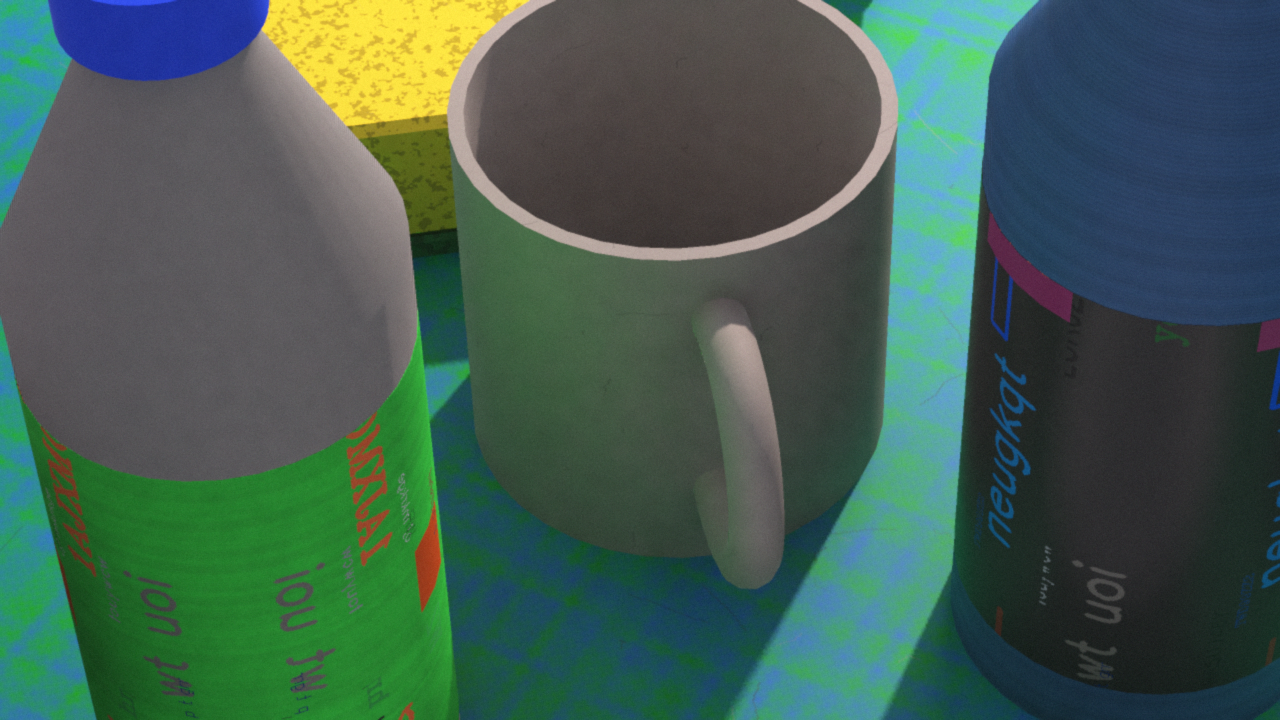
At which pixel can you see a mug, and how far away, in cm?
[681,324], 54.2 cm

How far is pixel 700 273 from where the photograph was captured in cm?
53.4

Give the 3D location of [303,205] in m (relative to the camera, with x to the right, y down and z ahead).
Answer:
(-0.048, -0.022, 0.437)

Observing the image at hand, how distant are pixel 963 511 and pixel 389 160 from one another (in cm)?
14.9

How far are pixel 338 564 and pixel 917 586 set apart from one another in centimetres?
14.7

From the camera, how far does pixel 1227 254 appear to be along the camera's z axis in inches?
18.35

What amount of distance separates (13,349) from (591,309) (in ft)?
0.404

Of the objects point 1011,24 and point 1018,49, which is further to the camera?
point 1011,24

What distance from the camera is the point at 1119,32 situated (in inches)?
18.26

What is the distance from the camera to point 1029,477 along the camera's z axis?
51.8cm

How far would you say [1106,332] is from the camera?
484 millimetres

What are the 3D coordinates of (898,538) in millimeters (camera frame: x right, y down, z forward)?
(50, 34, 589)

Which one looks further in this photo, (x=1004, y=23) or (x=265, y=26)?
(x=1004, y=23)

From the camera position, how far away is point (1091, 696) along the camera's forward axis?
54.6cm

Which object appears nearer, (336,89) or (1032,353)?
(1032,353)

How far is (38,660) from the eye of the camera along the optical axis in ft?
1.878

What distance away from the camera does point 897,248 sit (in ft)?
2.119

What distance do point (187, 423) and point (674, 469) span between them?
146 mm
